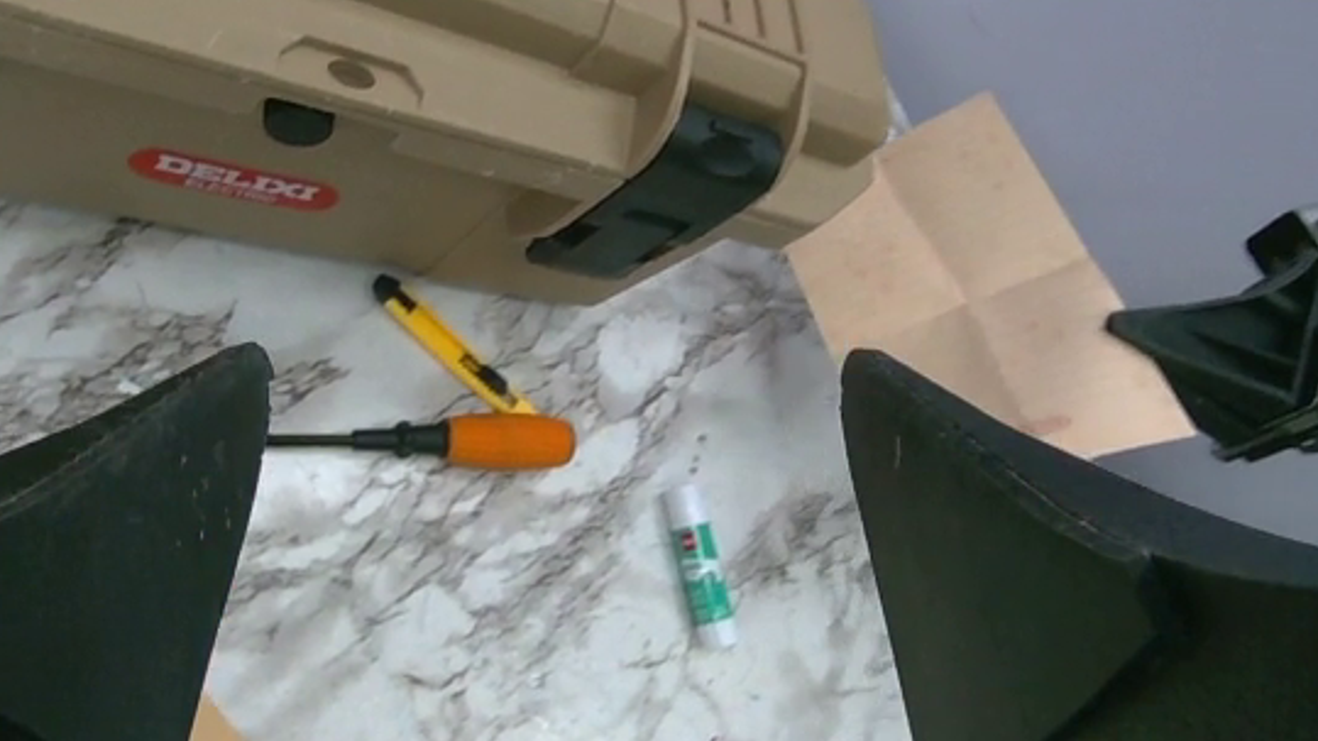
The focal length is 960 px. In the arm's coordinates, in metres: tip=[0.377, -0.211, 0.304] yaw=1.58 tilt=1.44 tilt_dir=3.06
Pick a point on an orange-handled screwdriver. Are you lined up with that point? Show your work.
Orange-handled screwdriver: at (495, 438)
Spot straight below the gripper: (142, 631)
Error right in the image ≈ 0.127 m
Error up in the image ≈ 0.093 m
Image right, in the arm's axes = (cos(yaw), sin(yaw)) = (cos(1.58), sin(1.58)) = (-0.009, 1.000)
Image up, in the arm's axes = (-sin(yaw), cos(yaw)) = (-1.000, -0.009)
Move = error right × image right + error up × image up = 0.127 × (-0.009, 1.000) + 0.093 × (-1.000, -0.009) = (-0.094, 0.126) m
Goal = tip + move = (0.377, -0.211) + (-0.094, 0.126) = (0.283, -0.085) m
Distance to move = √((-0.094)² + 0.126²) = 0.157 m
Lined up (within 0.02 m)? 0.157 ≥ 0.02, so no
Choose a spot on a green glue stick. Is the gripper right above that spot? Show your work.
Green glue stick: at (705, 590)
Spot straight below the gripper: (142, 631)
Error right in the image ≈ 0.258 m
Error up in the image ≈ 0.042 m
Image right, in the arm's axes = (cos(yaw), sin(yaw)) = (cos(1.58), sin(1.58)) = (-0.009, 1.000)
Image up, in the arm's axes = (-sin(yaw), cos(yaw)) = (-1.000, -0.009)
Move = error right × image right + error up × image up = 0.258 × (-0.009, 1.000) + 0.042 × (-1.000, -0.009) = (-0.044, 0.258) m
Goal = tip + move = (0.377, -0.211) + (-0.044, 0.258) = (0.333, 0.047) m
Distance to move = √((-0.044)² + 0.258²) = 0.262 m
Lined up (within 0.02 m)? 0.262 ≥ 0.02, so no
